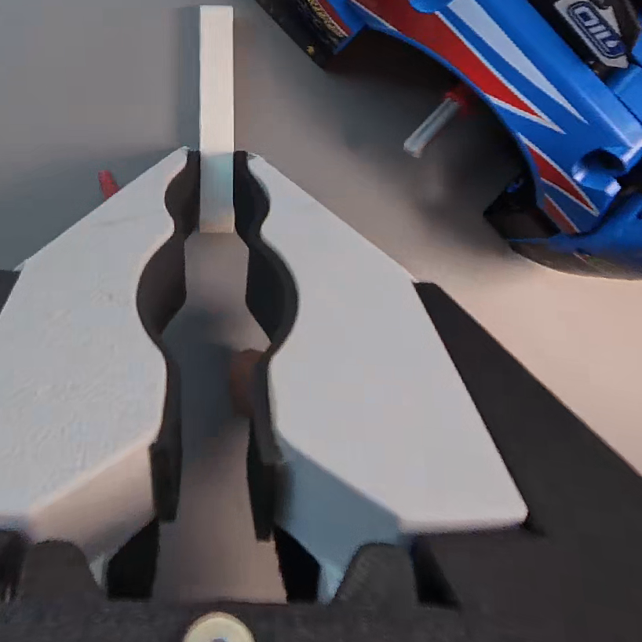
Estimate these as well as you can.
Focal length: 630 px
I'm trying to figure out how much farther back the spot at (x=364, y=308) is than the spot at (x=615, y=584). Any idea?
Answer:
It's 2.4 cm deeper.
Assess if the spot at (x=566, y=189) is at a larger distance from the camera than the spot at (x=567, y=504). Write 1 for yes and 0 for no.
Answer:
1
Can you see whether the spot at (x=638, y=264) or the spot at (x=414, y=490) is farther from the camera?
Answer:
The spot at (x=638, y=264) is further away.
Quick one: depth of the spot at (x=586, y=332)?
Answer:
18.2 cm.
